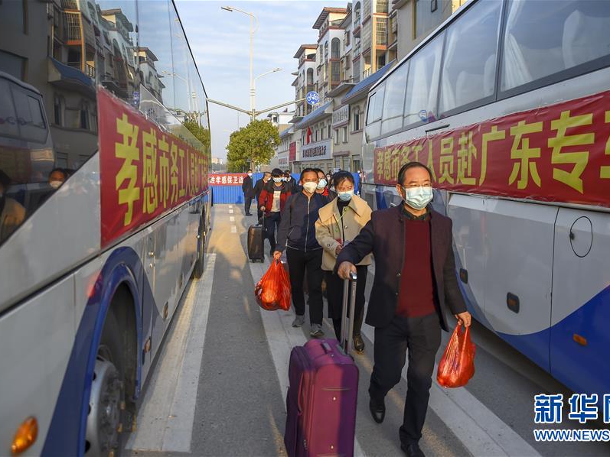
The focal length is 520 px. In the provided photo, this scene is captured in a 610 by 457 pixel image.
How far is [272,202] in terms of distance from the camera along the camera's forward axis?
1103 cm

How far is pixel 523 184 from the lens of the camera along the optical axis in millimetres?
4434

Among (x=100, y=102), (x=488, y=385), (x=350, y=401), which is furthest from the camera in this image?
(x=488, y=385)

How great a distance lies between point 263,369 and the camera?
491 cm

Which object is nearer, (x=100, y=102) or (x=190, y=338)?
(x=100, y=102)

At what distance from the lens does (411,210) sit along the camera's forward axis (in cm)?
344

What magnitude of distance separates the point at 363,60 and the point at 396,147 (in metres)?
36.2

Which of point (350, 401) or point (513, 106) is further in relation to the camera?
point (513, 106)

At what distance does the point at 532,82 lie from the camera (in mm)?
4429

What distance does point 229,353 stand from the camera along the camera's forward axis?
5375 mm

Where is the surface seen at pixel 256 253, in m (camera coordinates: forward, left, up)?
(10.58, 0.98, -0.51)

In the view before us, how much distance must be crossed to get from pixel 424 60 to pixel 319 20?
185 feet

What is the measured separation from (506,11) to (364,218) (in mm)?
2435

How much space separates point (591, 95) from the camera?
3.56 meters

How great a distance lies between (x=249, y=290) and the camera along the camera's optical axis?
27.1 feet

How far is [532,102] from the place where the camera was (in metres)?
4.39

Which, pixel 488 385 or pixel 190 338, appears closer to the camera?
pixel 488 385

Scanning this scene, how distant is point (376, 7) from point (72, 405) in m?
41.0

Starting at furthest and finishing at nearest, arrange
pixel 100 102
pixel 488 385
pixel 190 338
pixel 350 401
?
1. pixel 190 338
2. pixel 488 385
3. pixel 350 401
4. pixel 100 102

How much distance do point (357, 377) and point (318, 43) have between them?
6241 cm

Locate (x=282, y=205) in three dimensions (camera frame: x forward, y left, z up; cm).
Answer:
(1054, 46, 46)

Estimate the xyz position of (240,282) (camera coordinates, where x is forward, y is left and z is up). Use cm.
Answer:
(892, 110, -92)

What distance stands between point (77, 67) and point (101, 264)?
0.92 meters
